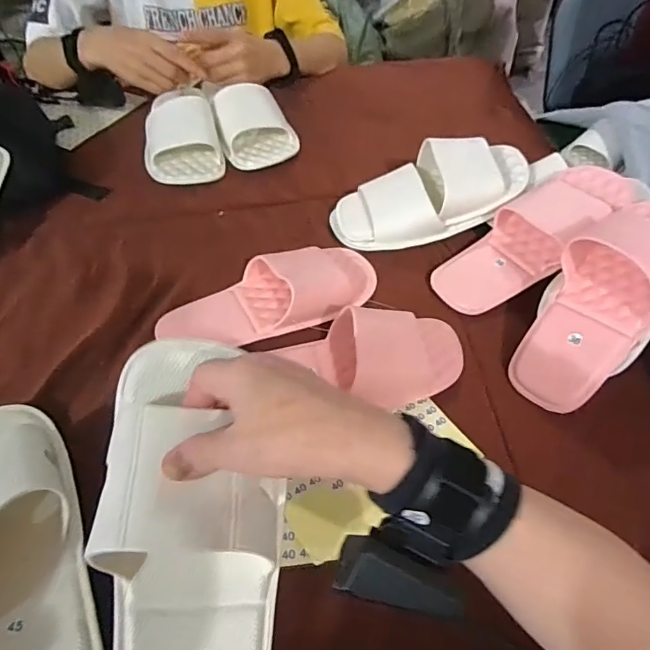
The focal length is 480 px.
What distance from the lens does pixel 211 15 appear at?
96.6 centimetres

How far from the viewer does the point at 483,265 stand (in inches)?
21.65

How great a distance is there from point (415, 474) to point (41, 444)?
324 mm

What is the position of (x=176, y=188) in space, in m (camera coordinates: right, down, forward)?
(-0.197, -0.179, 0.692)

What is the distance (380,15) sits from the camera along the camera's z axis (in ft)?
6.564

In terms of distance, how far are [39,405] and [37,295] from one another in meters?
0.159

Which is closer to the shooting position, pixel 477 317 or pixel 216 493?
pixel 216 493

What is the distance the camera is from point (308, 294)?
1.611 feet

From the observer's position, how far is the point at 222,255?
595mm

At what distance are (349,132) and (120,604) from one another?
28.14 inches

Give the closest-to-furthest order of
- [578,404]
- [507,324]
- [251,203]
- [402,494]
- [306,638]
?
1. [402,494]
2. [306,638]
3. [578,404]
4. [507,324]
5. [251,203]

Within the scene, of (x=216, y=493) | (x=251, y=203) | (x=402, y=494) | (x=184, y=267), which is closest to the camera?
(x=402, y=494)

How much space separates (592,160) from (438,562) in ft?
2.738

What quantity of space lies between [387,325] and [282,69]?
53.3cm

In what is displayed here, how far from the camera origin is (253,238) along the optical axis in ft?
2.036

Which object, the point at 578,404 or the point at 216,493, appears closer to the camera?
the point at 216,493

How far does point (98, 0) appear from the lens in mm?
923

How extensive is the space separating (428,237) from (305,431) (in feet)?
1.354

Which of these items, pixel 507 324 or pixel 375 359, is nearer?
pixel 375 359

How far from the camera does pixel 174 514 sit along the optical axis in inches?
10.76

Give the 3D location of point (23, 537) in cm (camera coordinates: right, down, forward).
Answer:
(-23.3, 16.7, 37.9)

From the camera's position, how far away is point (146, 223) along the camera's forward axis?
64.9 centimetres

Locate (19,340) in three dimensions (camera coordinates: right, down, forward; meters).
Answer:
(-0.320, 0.020, 0.536)
